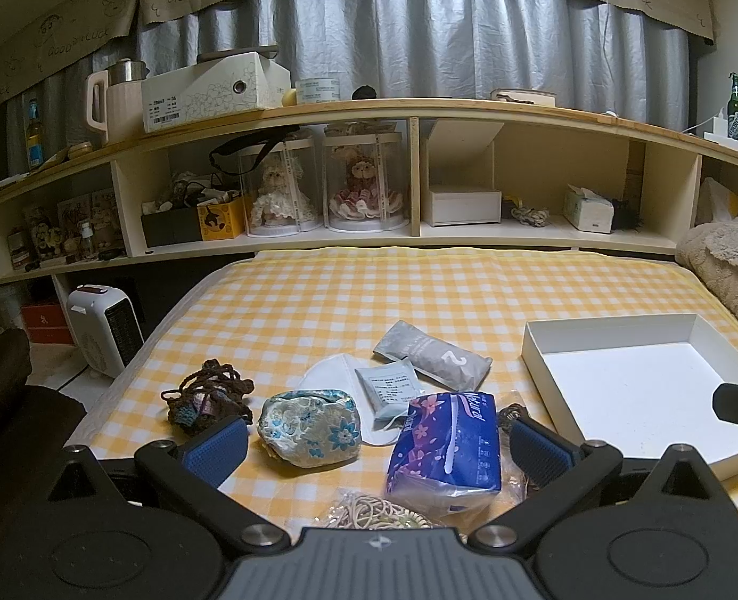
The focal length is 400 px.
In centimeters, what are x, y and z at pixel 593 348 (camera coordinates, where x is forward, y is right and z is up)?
(49.4, 31.6, -6.4)

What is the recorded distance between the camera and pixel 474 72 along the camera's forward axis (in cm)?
92.9

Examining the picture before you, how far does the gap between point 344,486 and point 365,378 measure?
0.474ft

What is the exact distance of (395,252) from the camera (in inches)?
30.98

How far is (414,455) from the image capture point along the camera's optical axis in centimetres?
30.9

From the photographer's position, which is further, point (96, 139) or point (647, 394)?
point (96, 139)

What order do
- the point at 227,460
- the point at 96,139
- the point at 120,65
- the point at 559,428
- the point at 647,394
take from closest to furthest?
the point at 227,460, the point at 559,428, the point at 647,394, the point at 120,65, the point at 96,139

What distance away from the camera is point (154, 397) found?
41.7cm

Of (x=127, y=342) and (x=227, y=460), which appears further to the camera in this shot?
(x=127, y=342)

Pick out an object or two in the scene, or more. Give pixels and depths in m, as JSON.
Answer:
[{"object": "blue tissue pack", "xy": [447, 452], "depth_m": 0.296}]

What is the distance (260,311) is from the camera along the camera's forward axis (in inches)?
23.74

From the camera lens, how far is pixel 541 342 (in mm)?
494

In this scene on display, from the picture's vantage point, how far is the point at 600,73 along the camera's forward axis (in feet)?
2.877

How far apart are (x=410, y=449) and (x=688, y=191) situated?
0.942m

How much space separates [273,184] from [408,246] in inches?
13.31

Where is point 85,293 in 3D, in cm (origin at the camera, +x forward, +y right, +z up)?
(75.7, -66.0, 2.6)

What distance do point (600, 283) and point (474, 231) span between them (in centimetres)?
30.0

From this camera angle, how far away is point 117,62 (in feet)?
2.319
